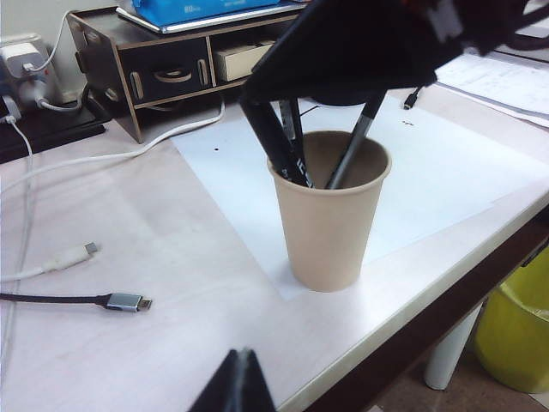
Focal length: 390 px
Q1. Which lies at a shorter distance from the camera: the white paper sheet at 445,171 or the spot at pixel 522,341? Return JSON.
A1. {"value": "white paper sheet at 445,171"}

Q2. Find the distance between the cup at 330,222 and the camera. (Unit: inches) Return JSON.
A2. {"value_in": 8.8}

Q3. Find how much deeper the yellow bin at 515,335 is than the spot at pixel 87,196 in this image. (Unit: inches) Return JSON.
A3. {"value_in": 16.7}

Q4. How far back from the lens is the spot at pixel 414,65 (inches)? Return JSON.
A4. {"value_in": 5.6}

Q5. Which is nearer in depth, the spot at pixel 279,315 or the spot at pixel 171,228? Return JSON.
A5. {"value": "spot at pixel 279,315"}

